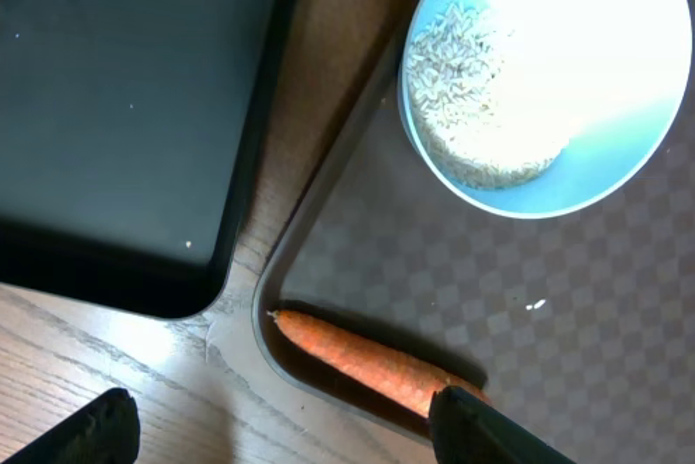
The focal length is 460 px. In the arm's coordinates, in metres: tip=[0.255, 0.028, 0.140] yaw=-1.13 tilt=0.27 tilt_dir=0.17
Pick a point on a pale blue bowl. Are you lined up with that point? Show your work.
Pale blue bowl: pixel (639, 38)
Going straight down, the gripper lands at: (258, 258)
Gap right in the picture ≈ 0.164 m
Gap up in the picture ≈ 0.105 m
Picture right, in the arm's axes = (cos(yaw), sin(yaw)) = (cos(-1.13), sin(-1.13)) = (0.427, -0.904)
Picture up, in the arm's axes = (-sin(yaw), cos(yaw)) = (0.904, 0.427)
Move = gap right × picture right + gap up × picture up = 0.164 × (0.427, -0.904) + 0.105 × (0.904, 0.427) = (0.165, -0.103) m
Target = tip + move = (0.255, 0.028) + (0.165, -0.103) = (0.420, -0.075) m
Length of the move = √(0.165² + (-0.103)²) = 0.195 m
Lined up (within 0.02 m)? 0.195 ≥ 0.02, so no
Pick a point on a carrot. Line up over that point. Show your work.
Carrot: pixel (397, 374)
Going straight down, the gripper lands at: (258, 258)
Gap right in the picture ≈ 0.072 m
Gap up in the picture ≈ -0.057 m
Picture right, in the arm's axes = (cos(yaw), sin(yaw)) = (cos(-1.13), sin(-1.13)) = (0.427, -0.904)
Picture up, in the arm's axes = (-sin(yaw), cos(yaw)) = (0.904, 0.427)
Move = gap right × picture right + gap up × picture up = 0.072 × (0.427, -0.904) + (-0.057) × (0.904, 0.427) = (-0.021, -0.089) m
Target = tip + move = (0.255, 0.028) + (-0.021, -0.089) = (0.234, -0.061) m
Length of the move = √((-0.021)² + (-0.089)²) = 0.091 m
Lined up before the move (within 0.02 m)? 0.091 ≥ 0.02, so no
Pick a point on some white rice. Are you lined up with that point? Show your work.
White rice: pixel (493, 139)
Going straight down, the gripper lands at: (258, 258)
Gap right in the picture ≈ 0.111 m
Gap up in the picture ≈ 0.062 m
Picture right, in the arm's axes = (cos(yaw), sin(yaw)) = (cos(-1.13), sin(-1.13)) = (0.427, -0.904)
Picture up, in the arm's axes = (-sin(yaw), cos(yaw)) = (0.904, 0.427)
Move = gap right × picture right + gap up × picture up = 0.111 × (0.427, -0.904) + 0.062 × (0.904, 0.427) = (0.103, -0.074) m
Target = tip + move = (0.255, 0.028) + (0.103, -0.074) = (0.358, -0.046) m
Length of the move = √(0.103² + (-0.074)²) = 0.127 m
Lined up (within 0.02 m)? 0.127 ≥ 0.02, so no
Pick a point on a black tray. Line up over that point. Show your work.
Black tray: pixel (45, 171)
Going straight down, the gripper lands at: (258, 258)
Gap right in the picture ≈ -0.105 m
Gap up in the picture ≈ 0.044 m
Picture right, in the arm's axes = (cos(yaw), sin(yaw)) = (cos(-1.13), sin(-1.13)) = (0.427, -0.904)
Picture up, in the arm's axes = (-sin(yaw), cos(yaw)) = (0.904, 0.427)
Move = gap right × picture right + gap up × picture up = -0.105 × (0.427, -0.904) + 0.044 × (0.904, 0.427) = (-0.005, 0.114) m
Target = tip + move = (0.255, 0.028) + (-0.005, 0.114) = (0.250, 0.142) m
Length of the move = √((-0.005)² + 0.114²) = 0.114 m
Lined up before the move (within 0.02 m)? 0.114 ≥ 0.02, so no
